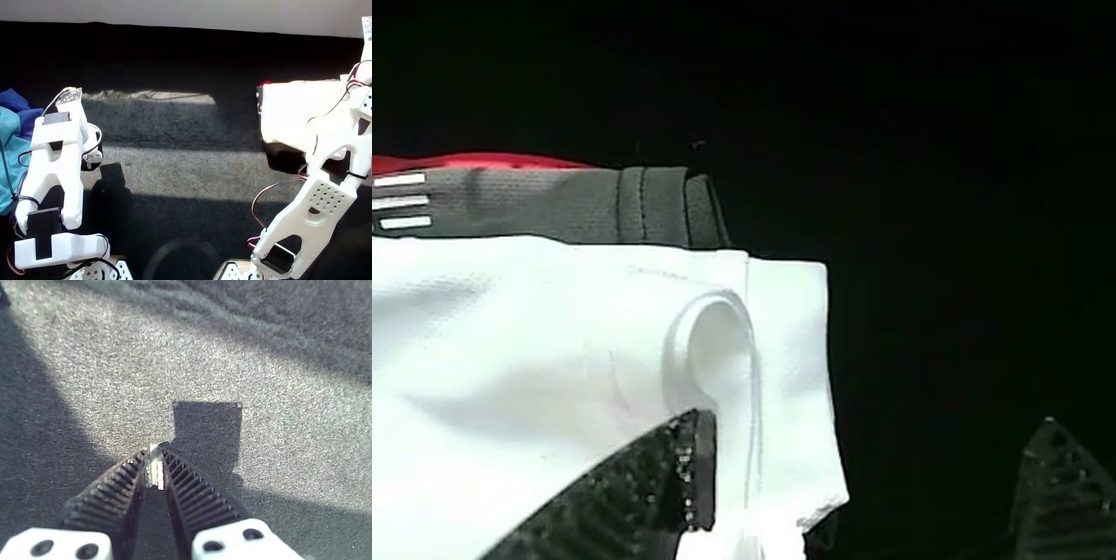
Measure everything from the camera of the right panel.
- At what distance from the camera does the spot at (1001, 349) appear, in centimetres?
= 29.6
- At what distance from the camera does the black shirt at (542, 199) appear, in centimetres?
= 20.5
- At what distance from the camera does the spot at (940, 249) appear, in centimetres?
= 29.6
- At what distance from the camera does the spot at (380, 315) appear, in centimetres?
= 17.2
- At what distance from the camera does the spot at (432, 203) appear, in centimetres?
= 20.3
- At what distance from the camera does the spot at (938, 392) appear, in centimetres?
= 28.5
